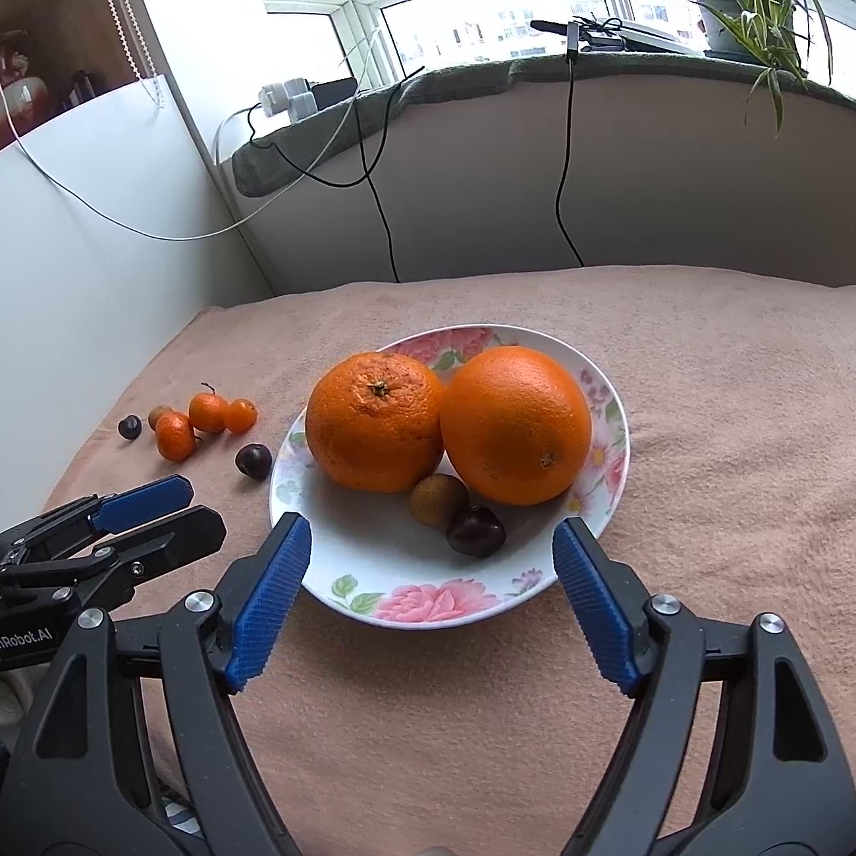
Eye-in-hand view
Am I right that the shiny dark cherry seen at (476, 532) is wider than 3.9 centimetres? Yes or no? No
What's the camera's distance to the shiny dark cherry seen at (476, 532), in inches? About 6.4 inches
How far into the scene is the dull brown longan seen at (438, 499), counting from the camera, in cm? About 17.6 centimetres
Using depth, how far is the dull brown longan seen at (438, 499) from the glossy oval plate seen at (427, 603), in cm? About 4.8 centimetres
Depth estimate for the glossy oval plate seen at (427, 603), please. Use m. About 0.143 metres
